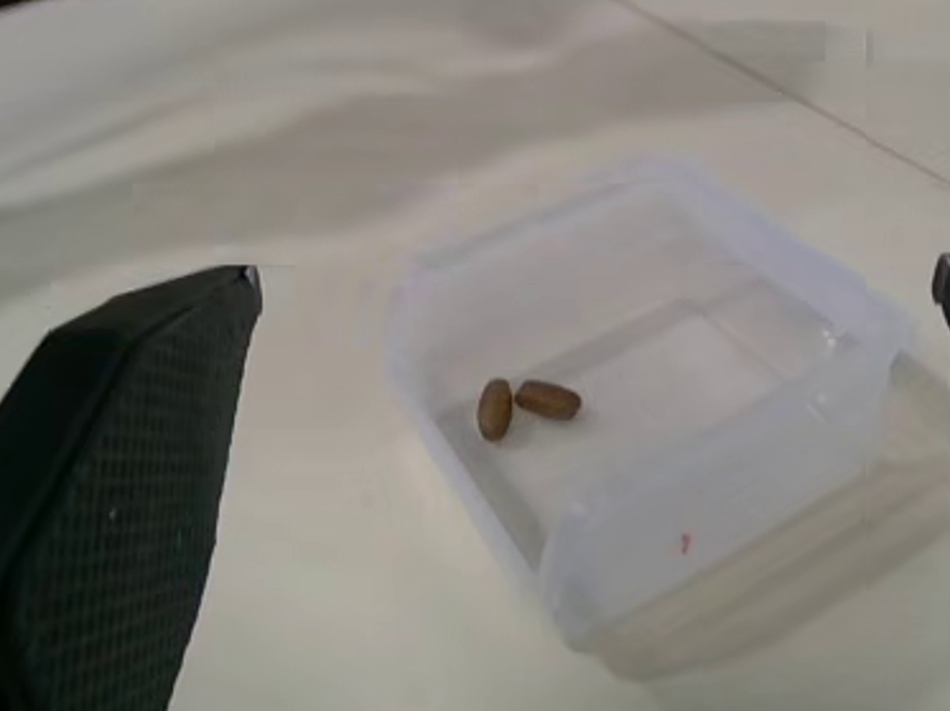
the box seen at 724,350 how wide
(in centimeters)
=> ~13.1 centimeters
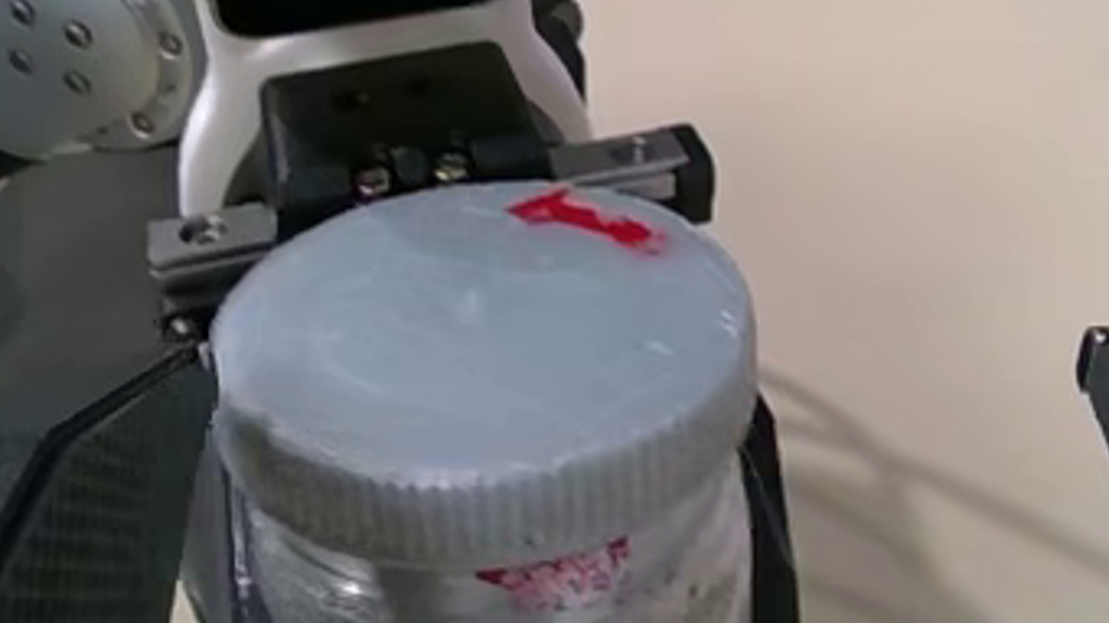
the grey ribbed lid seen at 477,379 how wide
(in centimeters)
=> ~4.3 centimeters
